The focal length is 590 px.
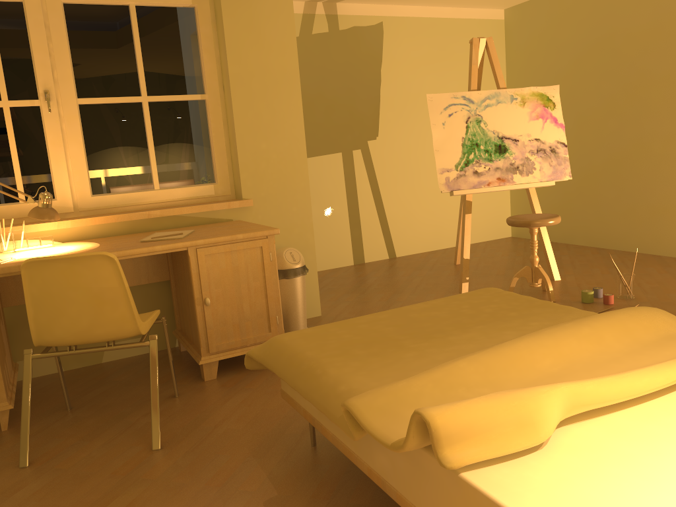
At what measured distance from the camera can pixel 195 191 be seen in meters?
3.62

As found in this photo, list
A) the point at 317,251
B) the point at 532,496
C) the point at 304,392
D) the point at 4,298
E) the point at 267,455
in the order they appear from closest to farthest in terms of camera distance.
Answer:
1. the point at 532,496
2. the point at 304,392
3. the point at 267,455
4. the point at 4,298
5. the point at 317,251

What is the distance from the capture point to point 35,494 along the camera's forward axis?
6.66ft

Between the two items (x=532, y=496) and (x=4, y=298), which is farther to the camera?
(x=4, y=298)

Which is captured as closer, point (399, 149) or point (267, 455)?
point (267, 455)

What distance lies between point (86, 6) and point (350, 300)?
251cm

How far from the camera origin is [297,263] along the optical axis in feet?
11.6

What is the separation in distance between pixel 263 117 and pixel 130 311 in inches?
68.1

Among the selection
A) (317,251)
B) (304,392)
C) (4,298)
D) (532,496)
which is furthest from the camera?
(317,251)

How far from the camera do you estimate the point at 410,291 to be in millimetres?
4433

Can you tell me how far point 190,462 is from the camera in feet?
7.09

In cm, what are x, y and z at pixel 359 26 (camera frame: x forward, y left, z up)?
(539, -20, 209)

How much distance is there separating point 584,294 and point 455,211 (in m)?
2.51

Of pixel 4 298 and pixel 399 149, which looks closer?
pixel 4 298

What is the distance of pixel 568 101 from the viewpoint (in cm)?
555

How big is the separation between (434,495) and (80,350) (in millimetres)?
1636

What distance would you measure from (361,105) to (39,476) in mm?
4207

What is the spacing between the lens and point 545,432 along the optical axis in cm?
130

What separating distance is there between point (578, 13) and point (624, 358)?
4576mm

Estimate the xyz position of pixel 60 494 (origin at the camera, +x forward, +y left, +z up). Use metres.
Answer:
(2.02, 0.96, -0.83)

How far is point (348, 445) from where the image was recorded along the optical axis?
1749mm

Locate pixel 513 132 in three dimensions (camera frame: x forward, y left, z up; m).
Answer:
(4.32, -1.29, 0.89)

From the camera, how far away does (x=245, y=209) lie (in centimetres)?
365
